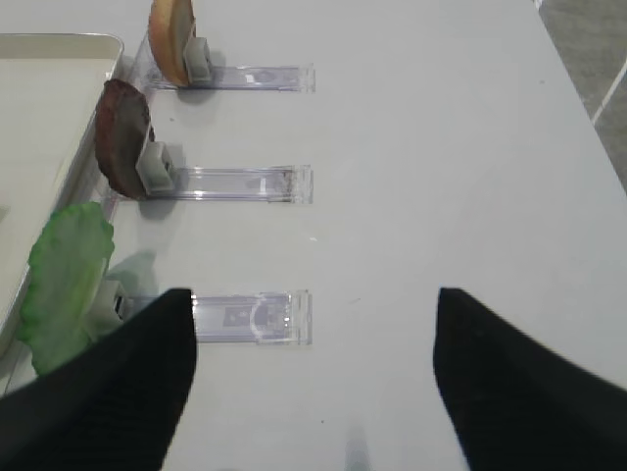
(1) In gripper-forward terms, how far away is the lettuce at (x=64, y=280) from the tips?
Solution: 13.8 cm
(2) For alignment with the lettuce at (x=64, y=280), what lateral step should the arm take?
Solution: left: 14.2 cm
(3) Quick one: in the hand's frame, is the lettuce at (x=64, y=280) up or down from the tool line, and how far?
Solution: down: 6.4 cm
